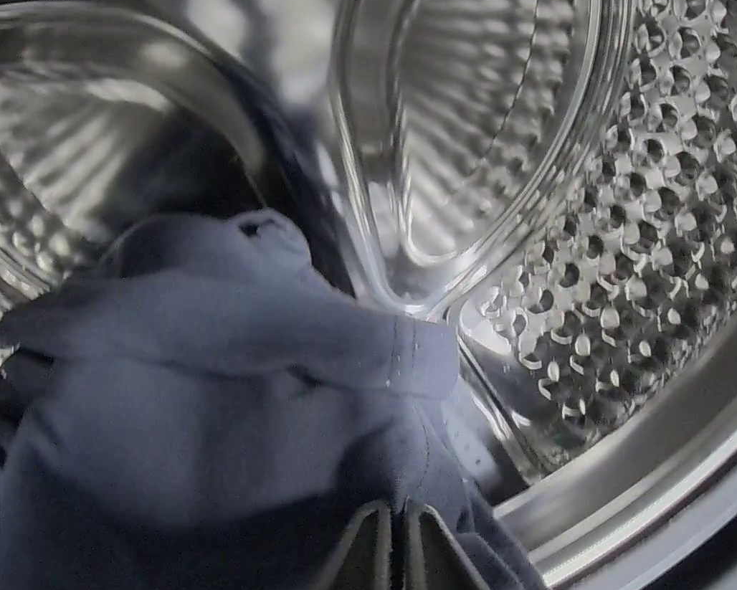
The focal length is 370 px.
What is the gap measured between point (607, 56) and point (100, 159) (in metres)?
0.32

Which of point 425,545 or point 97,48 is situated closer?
point 425,545

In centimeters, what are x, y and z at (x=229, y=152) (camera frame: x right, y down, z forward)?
(-8.3, -8.5, 20.7)

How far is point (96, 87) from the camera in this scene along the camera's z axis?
0.17 m

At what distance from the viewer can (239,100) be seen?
0.19 meters

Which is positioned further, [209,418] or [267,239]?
[267,239]

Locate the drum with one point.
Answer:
[706,46]

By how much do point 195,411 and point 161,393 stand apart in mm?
13

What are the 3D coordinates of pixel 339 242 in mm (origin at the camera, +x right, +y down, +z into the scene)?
(-19, -34, 241)

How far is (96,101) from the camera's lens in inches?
6.71

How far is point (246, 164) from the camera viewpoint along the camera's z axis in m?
0.21

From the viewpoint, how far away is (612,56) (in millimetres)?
196

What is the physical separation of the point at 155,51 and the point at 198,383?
0.17 meters

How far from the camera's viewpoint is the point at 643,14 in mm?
169

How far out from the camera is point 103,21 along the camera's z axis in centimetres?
14.3

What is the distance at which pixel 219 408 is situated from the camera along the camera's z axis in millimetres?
110

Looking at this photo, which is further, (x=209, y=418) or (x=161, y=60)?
(x=161, y=60)

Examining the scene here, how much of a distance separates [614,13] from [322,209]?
0.24 meters
